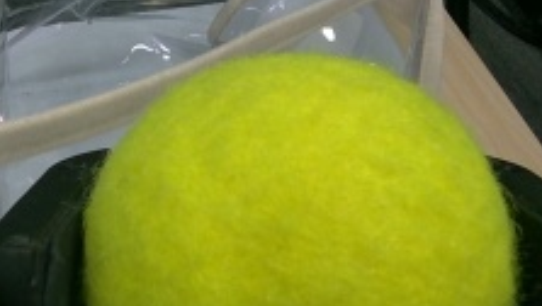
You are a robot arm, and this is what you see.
How far is point 54,275 from the tennis ball located at 297,253?
=> 3.3 cm
What's the depth to the tennis ball located at 297,253?
=> 6.1 cm
Work out how far point 207,202 is from the camera's viewpoint.
=> 6.4 cm
